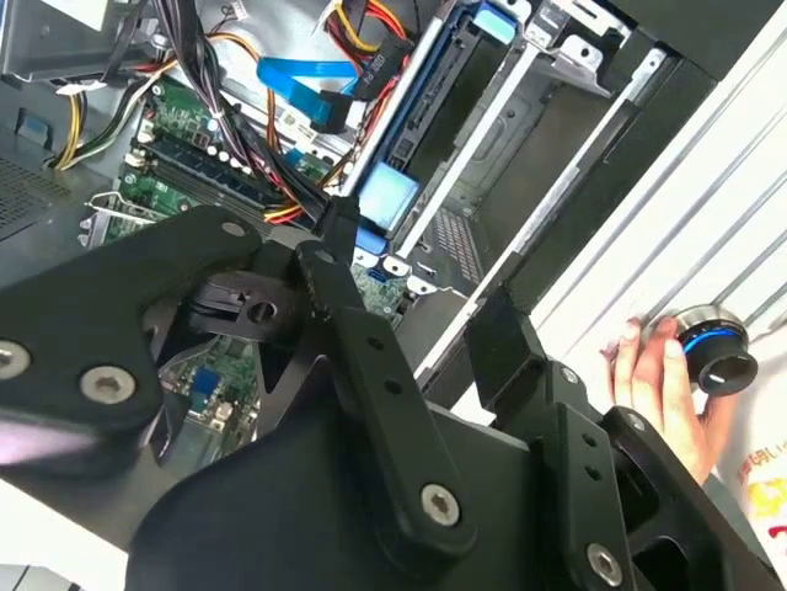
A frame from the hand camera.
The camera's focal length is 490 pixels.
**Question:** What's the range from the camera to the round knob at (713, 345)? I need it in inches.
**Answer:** 15.6 in.

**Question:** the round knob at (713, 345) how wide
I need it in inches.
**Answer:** 2.0 in.

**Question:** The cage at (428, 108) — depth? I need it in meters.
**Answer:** 0.210 m.

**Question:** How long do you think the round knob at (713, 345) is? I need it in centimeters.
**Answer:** 7.7 cm.

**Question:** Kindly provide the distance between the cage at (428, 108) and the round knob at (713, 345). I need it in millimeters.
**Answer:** 334 mm.

